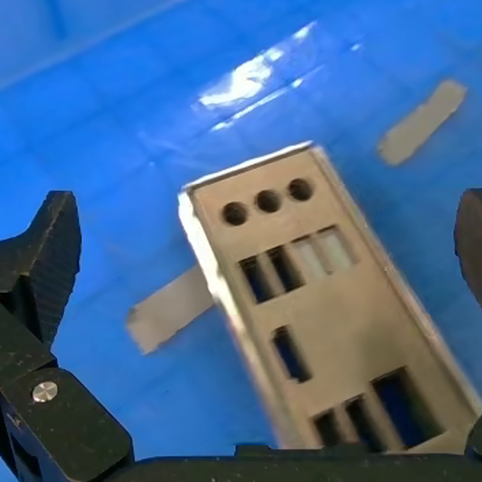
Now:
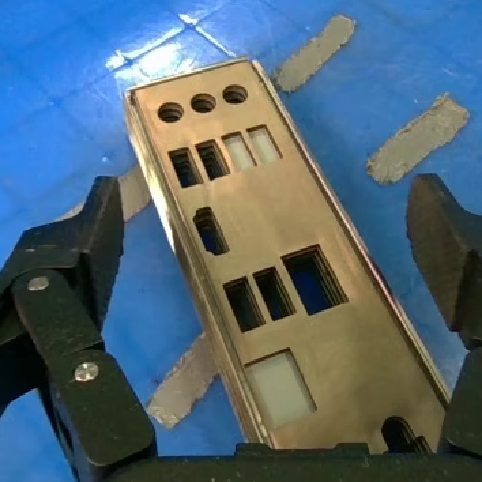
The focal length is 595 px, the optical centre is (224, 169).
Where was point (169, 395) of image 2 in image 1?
out of view
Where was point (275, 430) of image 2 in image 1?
out of view
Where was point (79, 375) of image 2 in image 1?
on the gripper
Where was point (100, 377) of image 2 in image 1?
on the gripper
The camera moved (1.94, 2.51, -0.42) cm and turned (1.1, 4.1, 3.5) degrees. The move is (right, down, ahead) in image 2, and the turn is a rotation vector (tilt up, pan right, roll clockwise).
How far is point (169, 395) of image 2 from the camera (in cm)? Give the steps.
In image 1: out of view, so can't triangulate
Estimated depth ~ 14.5 cm
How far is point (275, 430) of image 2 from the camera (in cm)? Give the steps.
In image 1: out of view, so can't triangulate
Estimated depth ~ 13.1 cm
